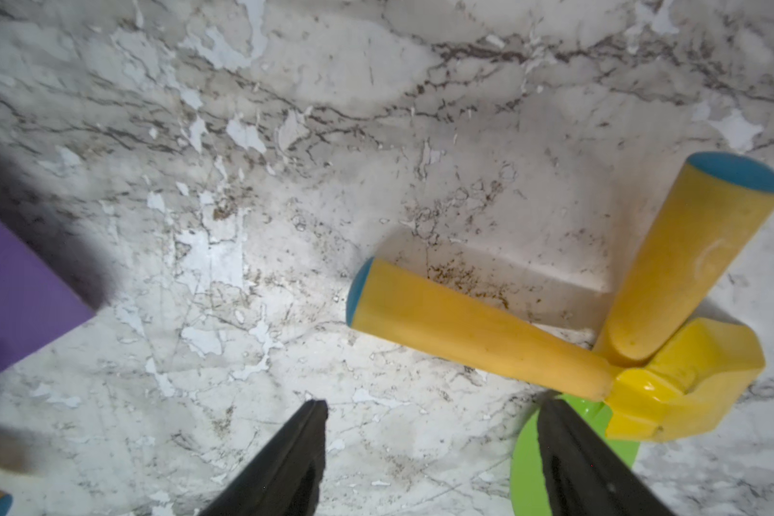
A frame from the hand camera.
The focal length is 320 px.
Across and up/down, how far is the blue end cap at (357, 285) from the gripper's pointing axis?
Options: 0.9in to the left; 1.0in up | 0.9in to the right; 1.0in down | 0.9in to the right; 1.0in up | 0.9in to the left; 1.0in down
0.9in to the left; 1.0in up
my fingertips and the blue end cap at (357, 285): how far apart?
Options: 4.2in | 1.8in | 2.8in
1.8in
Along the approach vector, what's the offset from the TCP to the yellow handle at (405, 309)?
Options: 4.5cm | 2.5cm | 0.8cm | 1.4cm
2.5cm
